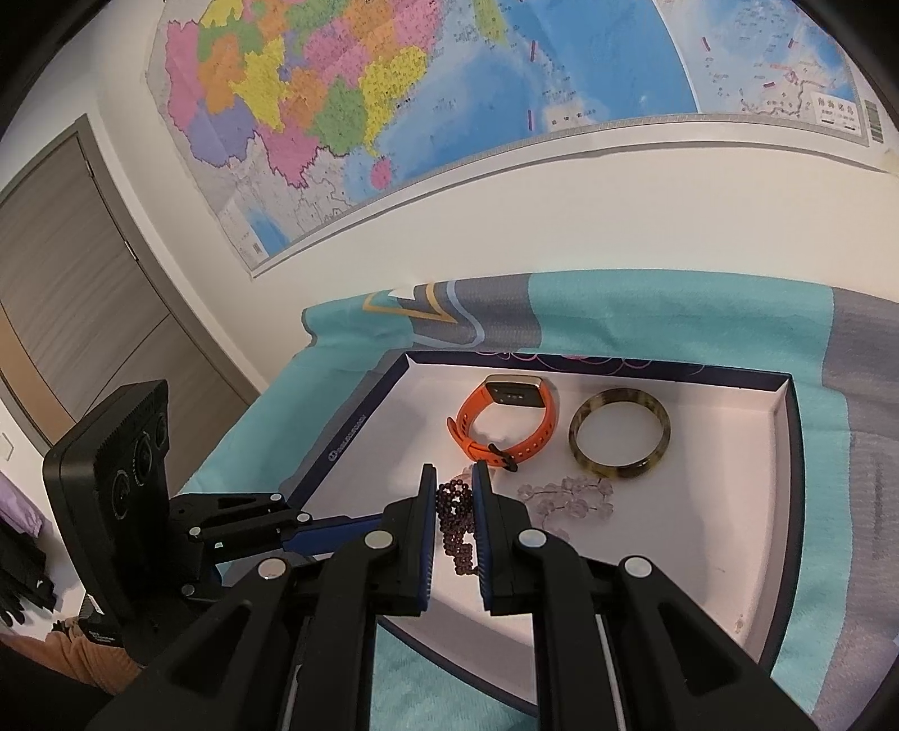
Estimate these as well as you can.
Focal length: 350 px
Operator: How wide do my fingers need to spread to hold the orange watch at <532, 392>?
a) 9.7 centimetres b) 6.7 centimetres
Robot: b)
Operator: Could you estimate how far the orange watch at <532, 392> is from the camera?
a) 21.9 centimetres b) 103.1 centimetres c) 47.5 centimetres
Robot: a)
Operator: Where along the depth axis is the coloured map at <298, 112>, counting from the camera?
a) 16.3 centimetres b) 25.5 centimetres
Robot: b)
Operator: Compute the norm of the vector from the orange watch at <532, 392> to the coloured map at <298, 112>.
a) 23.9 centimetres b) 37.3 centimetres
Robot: b)
